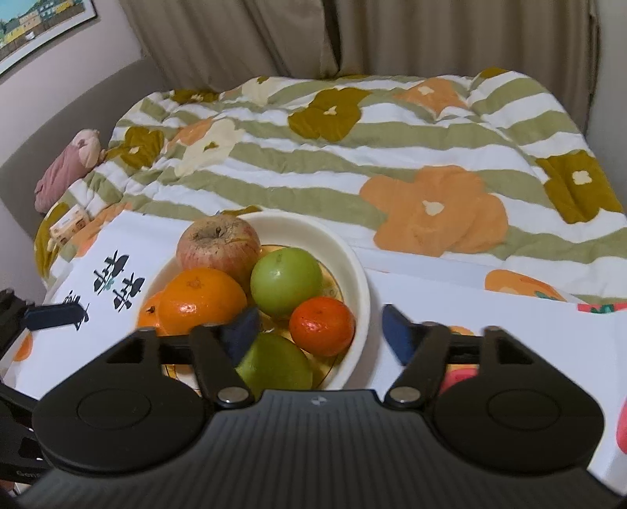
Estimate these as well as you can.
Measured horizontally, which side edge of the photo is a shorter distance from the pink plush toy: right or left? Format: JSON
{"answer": "left"}
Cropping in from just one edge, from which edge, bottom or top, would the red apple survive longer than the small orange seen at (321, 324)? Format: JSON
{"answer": "bottom"}
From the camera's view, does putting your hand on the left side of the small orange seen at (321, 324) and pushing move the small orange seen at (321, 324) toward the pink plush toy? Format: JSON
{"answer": "no"}
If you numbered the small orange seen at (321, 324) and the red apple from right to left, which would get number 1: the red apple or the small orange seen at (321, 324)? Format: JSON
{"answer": "the small orange"}
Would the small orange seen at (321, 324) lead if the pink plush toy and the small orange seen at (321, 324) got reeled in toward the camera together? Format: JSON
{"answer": "yes"}
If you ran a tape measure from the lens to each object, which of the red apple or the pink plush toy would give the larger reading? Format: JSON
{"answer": "the pink plush toy"}
